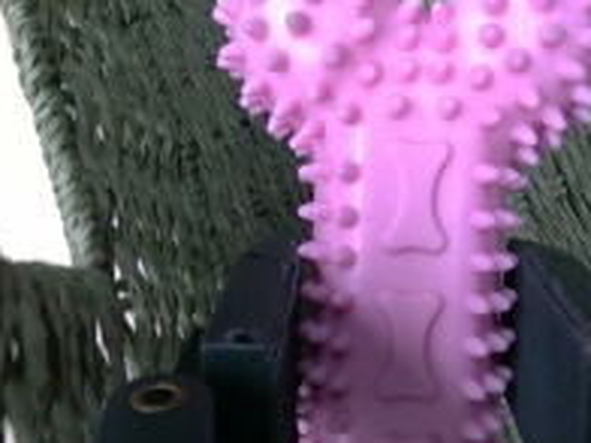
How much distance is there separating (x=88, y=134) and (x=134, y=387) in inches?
3.41

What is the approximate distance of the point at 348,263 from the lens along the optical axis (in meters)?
0.079

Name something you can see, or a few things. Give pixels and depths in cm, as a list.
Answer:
- pink spiked toy bone [408, 182]: 7.8 cm

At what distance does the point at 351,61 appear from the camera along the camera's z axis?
0.080 meters

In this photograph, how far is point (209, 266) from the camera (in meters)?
0.181

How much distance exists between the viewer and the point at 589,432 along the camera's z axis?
2.66 inches

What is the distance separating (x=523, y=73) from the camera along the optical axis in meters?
0.077

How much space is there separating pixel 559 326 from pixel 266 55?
0.157 ft

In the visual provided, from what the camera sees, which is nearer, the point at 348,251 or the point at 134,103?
the point at 348,251

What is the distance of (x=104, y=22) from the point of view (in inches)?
7.08

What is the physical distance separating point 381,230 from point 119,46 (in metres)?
0.126

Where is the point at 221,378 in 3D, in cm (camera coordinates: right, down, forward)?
(-0.8, 1.7, 7.0)

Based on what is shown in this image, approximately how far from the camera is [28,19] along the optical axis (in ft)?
0.447

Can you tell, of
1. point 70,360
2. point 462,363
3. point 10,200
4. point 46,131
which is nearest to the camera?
point 462,363

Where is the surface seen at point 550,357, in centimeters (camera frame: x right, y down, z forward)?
(3.0, 1.6, 7.6)

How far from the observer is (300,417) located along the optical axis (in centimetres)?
8.4

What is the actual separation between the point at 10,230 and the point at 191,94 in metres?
0.077

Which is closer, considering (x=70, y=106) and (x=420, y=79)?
(x=420, y=79)
